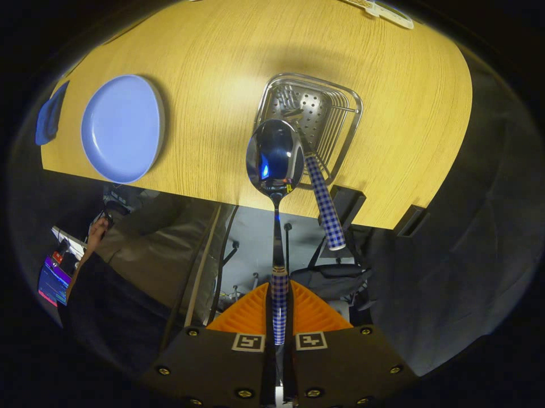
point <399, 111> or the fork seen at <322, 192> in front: fork seen at <322, 192>
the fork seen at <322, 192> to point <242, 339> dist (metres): 0.13
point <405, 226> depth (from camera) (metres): 0.30
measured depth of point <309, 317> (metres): 0.08
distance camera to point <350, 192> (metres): 0.28
